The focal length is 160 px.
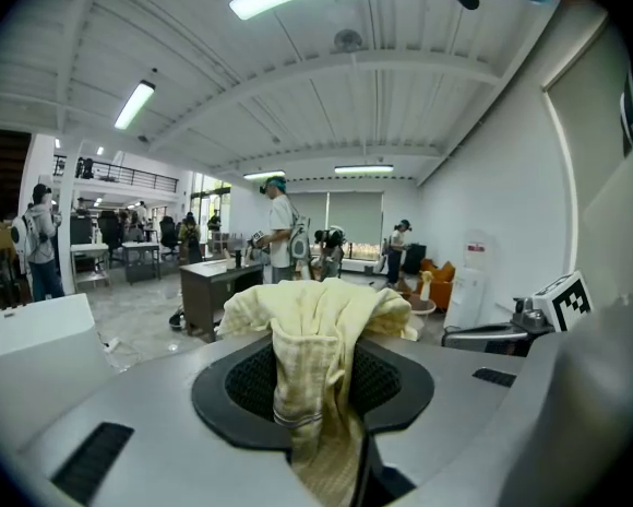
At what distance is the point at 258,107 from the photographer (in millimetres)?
1752

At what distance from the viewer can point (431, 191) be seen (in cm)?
335.4

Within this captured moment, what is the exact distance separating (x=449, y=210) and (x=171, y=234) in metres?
6.211

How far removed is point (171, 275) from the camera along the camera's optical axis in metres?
2.989

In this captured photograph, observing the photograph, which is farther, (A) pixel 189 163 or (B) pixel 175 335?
(A) pixel 189 163

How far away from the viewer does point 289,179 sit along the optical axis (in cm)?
487.5

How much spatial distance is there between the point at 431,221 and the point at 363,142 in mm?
2395

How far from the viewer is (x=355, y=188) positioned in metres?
4.571

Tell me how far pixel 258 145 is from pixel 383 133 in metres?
2.361

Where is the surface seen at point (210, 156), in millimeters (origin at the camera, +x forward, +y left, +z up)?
(3086, 2461, 2249)

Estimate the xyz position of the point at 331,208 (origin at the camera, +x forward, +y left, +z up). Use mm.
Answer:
(4881, -451, 1366)

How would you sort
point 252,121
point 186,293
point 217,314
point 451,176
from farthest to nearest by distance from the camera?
1. point 451,176
2. point 252,121
3. point 217,314
4. point 186,293

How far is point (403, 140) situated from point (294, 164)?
2507 millimetres

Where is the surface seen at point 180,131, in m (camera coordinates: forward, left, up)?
(1.752, 2.112, 1.905)

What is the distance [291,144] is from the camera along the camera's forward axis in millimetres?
2855

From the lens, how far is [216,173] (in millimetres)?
3724

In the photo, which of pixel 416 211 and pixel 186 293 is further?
pixel 416 211

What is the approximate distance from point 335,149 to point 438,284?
9.747ft

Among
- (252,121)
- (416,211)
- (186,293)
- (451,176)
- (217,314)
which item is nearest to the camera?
(186,293)

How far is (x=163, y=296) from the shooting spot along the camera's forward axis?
2001 millimetres

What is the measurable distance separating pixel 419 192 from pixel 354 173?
192.1cm

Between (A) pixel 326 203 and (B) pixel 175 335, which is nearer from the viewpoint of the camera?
(B) pixel 175 335

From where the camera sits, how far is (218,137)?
237.0 cm
